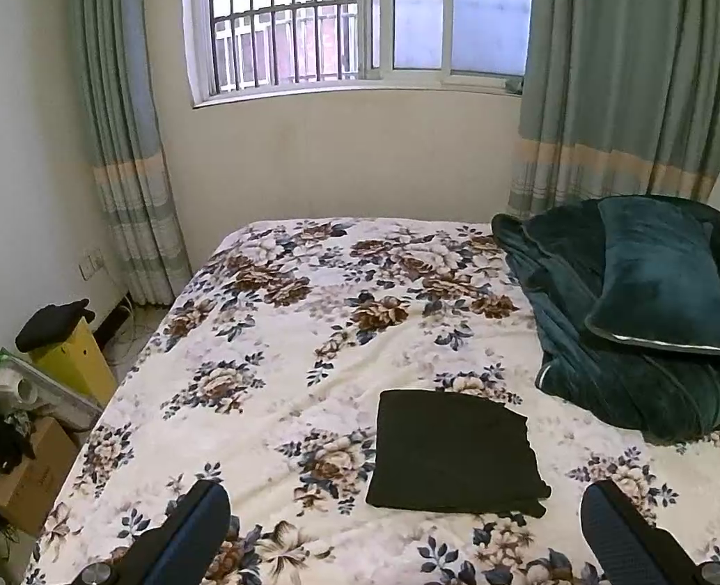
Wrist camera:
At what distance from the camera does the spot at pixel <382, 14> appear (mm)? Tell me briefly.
1634 millimetres, roughly.
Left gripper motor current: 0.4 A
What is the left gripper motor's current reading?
0.4 A
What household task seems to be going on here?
Folding clothes
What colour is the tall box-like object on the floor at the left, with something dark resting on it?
Yellow
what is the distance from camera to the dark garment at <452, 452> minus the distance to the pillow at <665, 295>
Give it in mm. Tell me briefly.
Looks like -135 millimetres.
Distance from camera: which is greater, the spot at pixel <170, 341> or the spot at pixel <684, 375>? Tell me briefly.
The spot at pixel <170, 341>, by depth.
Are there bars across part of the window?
Yes, there are bars across the left part of the window.
